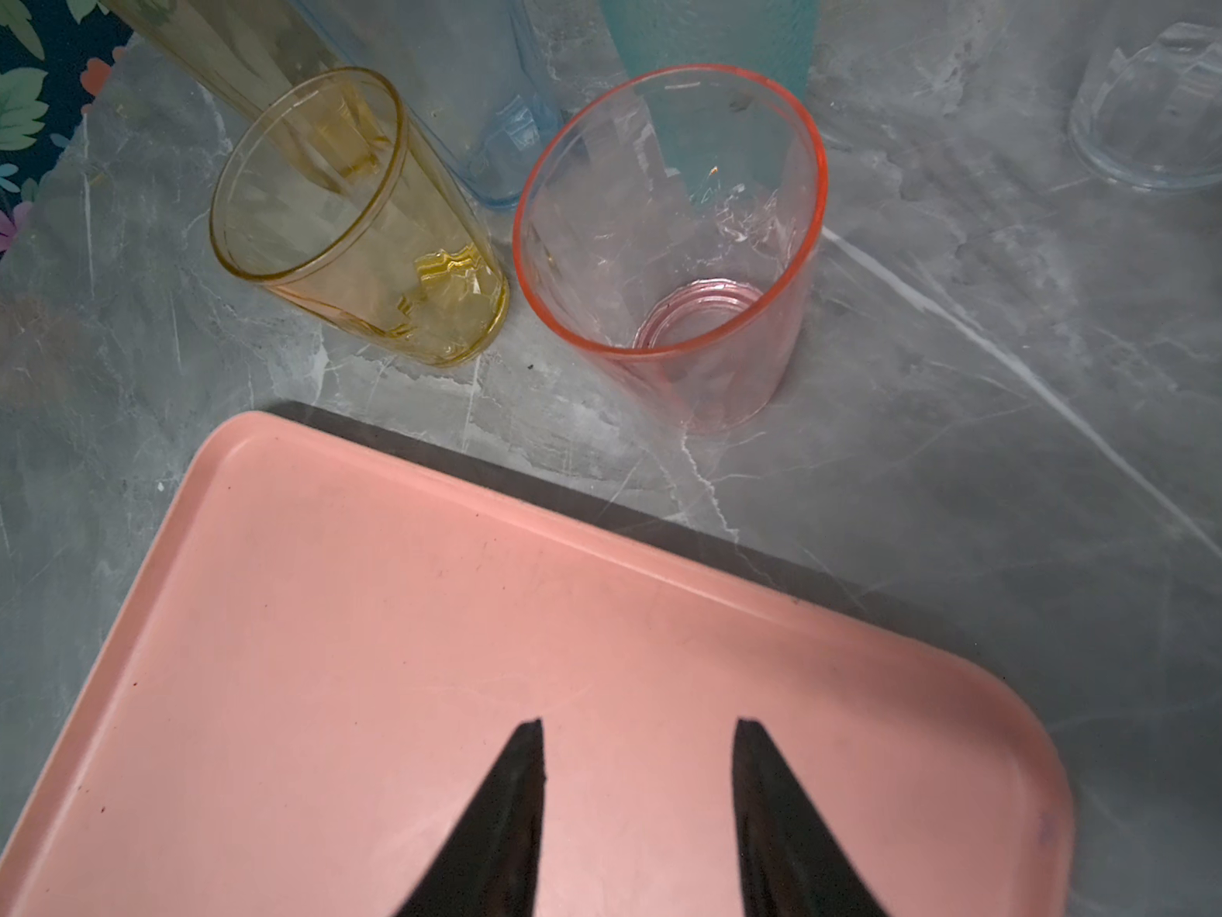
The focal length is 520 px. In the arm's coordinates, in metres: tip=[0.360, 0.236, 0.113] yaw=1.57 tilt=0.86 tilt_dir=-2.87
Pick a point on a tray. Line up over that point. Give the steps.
Tray: pixel (363, 612)
Spot straight below the gripper: (709, 703)
Gap right in the picture ≈ -0.150 m
Gap up in the picture ≈ 0.032 m
Picture right, in the arm's axes = (cos(yaw), sin(yaw)) = (cos(1.57), sin(1.57)) = (0.001, 1.000)
Picture up, in the arm's axes = (-sin(yaw), cos(yaw)) = (-1.000, 0.001)
Move = gap right × picture right + gap up × picture up = -0.150 × (0.001, 1.000) + 0.032 × (-1.000, 0.001) = (-0.032, -0.150) m
New position = tip + move = (0.360, 0.236) + (-0.032, -0.150) = (0.328, 0.086) m
Distance to move = √((-0.032)² + (-0.150)²) = 0.153 m
Already lined up (within 0.02 m)? 0.153 ≥ 0.02, so no
